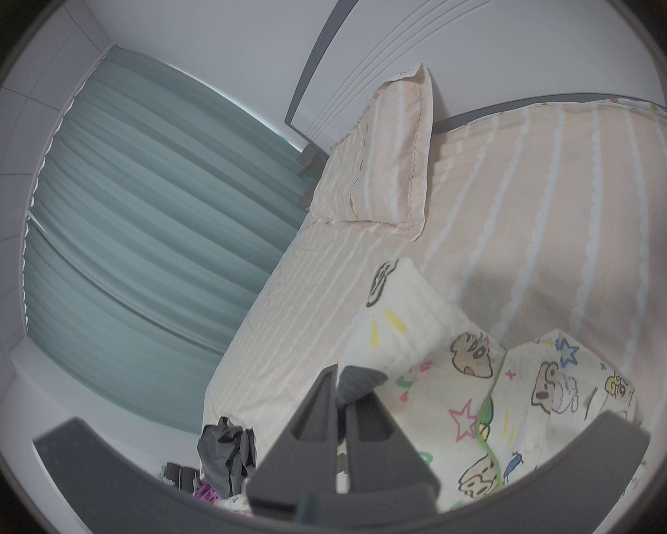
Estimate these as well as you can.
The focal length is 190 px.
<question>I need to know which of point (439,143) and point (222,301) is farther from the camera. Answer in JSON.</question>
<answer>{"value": "point (222,301)"}</answer>
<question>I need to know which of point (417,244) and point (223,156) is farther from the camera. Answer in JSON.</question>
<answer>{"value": "point (223,156)"}</answer>
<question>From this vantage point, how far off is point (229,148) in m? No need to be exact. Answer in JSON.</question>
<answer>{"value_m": 1.14}</answer>
